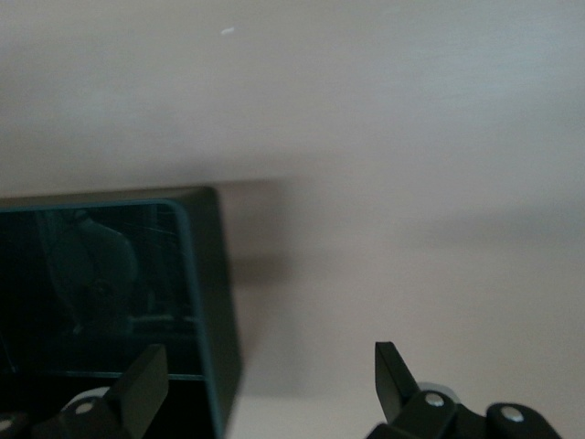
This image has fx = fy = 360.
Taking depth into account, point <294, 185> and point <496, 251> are 19.4 cm apart.
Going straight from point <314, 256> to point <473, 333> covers 17.3 cm.
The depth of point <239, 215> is 34.2 cm.
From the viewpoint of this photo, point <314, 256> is 34.5 cm away.
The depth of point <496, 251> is 32.0 cm.
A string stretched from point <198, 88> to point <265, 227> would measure 14.0 cm.
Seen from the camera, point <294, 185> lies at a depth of 32.8 cm.
